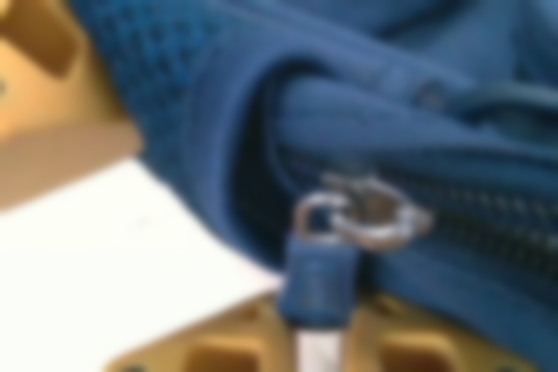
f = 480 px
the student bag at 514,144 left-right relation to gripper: Right
